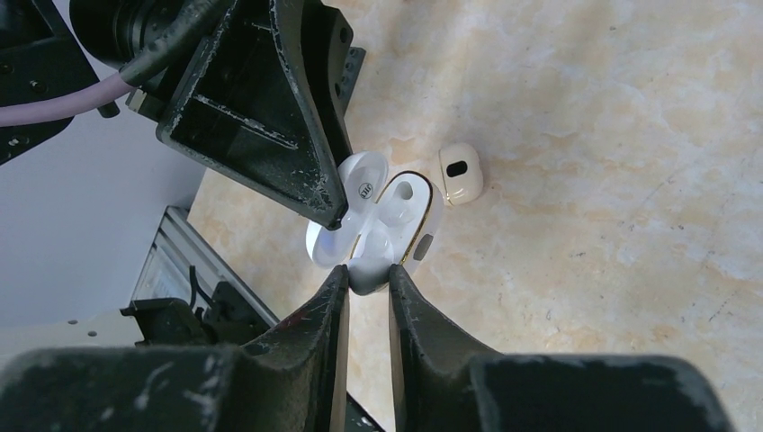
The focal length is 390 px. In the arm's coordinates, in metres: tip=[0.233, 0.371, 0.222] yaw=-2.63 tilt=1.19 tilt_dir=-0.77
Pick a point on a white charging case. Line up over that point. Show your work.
White charging case: pixel (390, 220)
Spot straight below the gripper: (374, 272)
Gap right in the picture ~ 0.000 m
Gap up in the picture ~ 0.023 m
Picture right, in the arm's axes = (cos(yaw), sin(yaw)) = (cos(-2.63), sin(-2.63)) = (-0.872, -0.490)
Picture up, in the arm's axes = (-sin(yaw), cos(yaw)) = (0.490, -0.872)
Move = gap right * picture right + gap up * picture up = 0.000 * (-0.872, -0.490) + 0.023 * (0.490, -0.872) = (0.011, -0.020) m
Target = tip + move = (0.233, 0.371) + (0.011, -0.020) = (0.244, 0.351) m
Distance to move = sqrt(0.011**2 + (-0.020)**2) = 0.023 m
Lined up already (within 0.02 m)? 0.023 >= 0.02, so no
